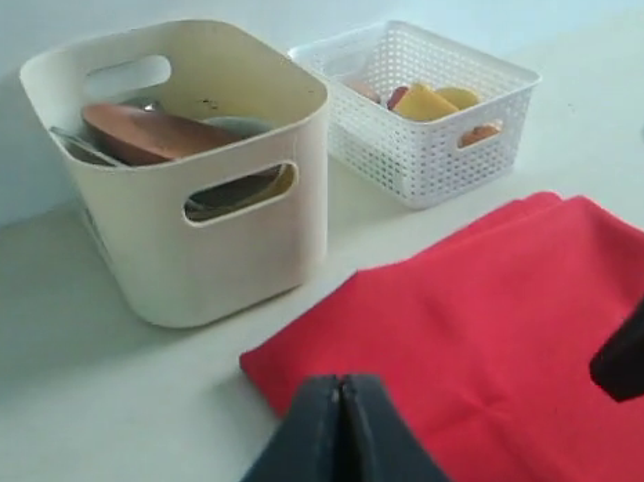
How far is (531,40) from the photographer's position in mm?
917

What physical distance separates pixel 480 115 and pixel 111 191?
31.6 centimetres

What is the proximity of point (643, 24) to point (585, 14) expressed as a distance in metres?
0.09

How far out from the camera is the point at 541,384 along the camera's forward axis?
16.96 inches

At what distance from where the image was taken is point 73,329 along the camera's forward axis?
498 millimetres

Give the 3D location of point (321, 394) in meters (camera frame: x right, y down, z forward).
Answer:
(0.000, 0.024, 0.106)

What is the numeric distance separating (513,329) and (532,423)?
79mm

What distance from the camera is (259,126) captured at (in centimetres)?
55.8

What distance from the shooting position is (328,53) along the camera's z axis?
0.73 m

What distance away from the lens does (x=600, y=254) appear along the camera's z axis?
525mm

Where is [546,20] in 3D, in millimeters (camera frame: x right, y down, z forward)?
(301, -296, 915)

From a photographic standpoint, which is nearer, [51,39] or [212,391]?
[212,391]

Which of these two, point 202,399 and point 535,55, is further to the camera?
point 535,55

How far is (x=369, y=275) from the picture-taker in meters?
0.51

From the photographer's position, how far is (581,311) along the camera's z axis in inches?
19.05

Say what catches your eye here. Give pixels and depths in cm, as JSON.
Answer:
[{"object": "bin", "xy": [191, 220], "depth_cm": 45.0}, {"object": "plate", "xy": [149, 134], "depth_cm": 49.1}]

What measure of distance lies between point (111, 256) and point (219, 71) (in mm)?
227
